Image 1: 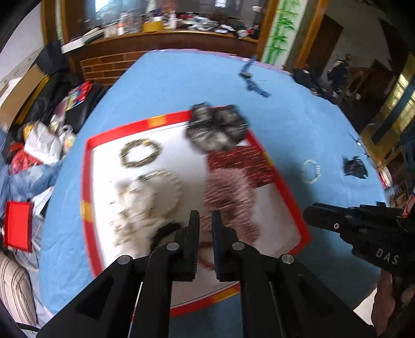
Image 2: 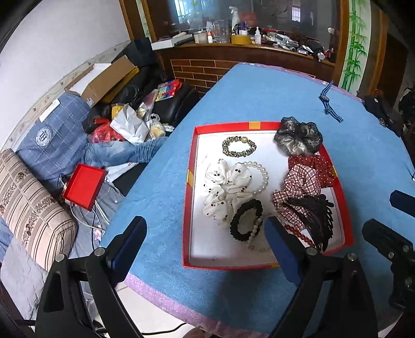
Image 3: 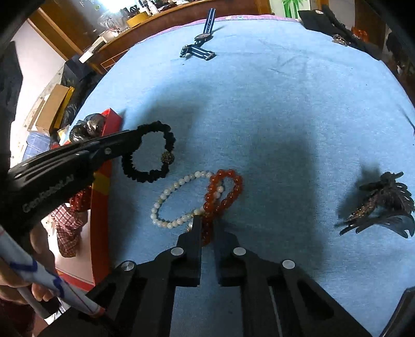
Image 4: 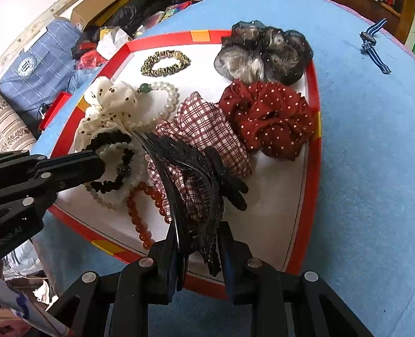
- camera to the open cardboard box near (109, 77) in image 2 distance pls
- 66.7 centimeters.
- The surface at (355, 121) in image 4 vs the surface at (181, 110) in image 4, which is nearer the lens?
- The surface at (181, 110) in image 4.
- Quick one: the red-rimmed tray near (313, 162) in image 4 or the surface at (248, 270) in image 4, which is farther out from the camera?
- The red-rimmed tray near (313, 162) in image 4.
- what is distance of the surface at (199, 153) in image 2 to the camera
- 30.9 centimeters.
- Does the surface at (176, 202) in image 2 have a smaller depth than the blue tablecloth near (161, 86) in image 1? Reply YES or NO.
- YES.
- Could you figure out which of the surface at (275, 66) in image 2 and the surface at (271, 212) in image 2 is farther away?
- The surface at (275, 66) in image 2.
